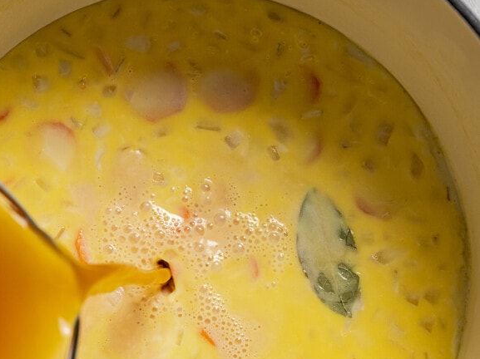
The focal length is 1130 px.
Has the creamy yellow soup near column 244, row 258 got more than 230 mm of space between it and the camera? yes
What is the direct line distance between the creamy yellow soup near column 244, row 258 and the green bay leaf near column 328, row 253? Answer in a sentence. The segment joining the creamy yellow soup near column 244, row 258 and the green bay leaf near column 328, row 253 has a length of 34 mm.
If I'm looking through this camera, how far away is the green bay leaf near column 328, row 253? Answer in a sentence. The green bay leaf near column 328, row 253 lies at roughly 468 mm from the camera.
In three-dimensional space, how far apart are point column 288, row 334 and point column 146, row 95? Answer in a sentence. The 3D distance between point column 288, row 334 and point column 146, row 95 comes to 116 mm.
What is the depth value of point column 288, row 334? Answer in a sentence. Looking through the camera, point column 288, row 334 is about 466 mm away.
